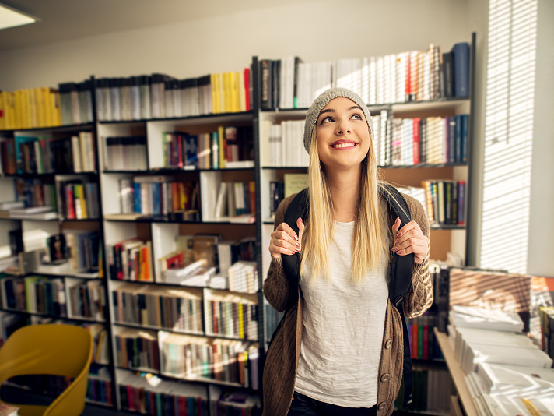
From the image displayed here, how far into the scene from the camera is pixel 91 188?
2407 mm

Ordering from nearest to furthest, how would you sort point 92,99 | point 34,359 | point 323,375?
point 323,375 → point 34,359 → point 92,99

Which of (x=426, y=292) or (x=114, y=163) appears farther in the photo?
(x=114, y=163)

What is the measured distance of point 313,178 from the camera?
1.09 meters

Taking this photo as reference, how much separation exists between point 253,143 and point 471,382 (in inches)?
71.7

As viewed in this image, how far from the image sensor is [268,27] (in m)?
2.36

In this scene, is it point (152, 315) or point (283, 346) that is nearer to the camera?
point (283, 346)

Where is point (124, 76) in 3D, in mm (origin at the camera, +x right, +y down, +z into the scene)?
(-1361, -1170, 2675)

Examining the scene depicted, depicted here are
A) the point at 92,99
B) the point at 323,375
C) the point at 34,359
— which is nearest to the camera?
the point at 323,375

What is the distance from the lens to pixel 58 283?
2.54 metres

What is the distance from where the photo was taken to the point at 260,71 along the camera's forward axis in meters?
2.00

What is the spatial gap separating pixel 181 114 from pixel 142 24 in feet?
3.42

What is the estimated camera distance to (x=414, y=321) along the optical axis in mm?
1974

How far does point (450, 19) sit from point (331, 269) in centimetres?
204

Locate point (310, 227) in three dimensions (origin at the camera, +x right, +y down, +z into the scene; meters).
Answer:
(0.12, 0.07, 1.12)

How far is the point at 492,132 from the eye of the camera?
5.62 ft

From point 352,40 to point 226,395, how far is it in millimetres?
2790

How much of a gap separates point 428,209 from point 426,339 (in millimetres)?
825

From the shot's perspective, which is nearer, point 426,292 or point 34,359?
point 426,292

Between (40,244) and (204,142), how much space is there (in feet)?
6.16

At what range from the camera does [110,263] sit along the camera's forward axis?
2.38 metres

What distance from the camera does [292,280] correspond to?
1.07m

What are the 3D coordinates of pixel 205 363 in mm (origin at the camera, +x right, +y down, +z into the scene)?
(-531, 1152, 2245)
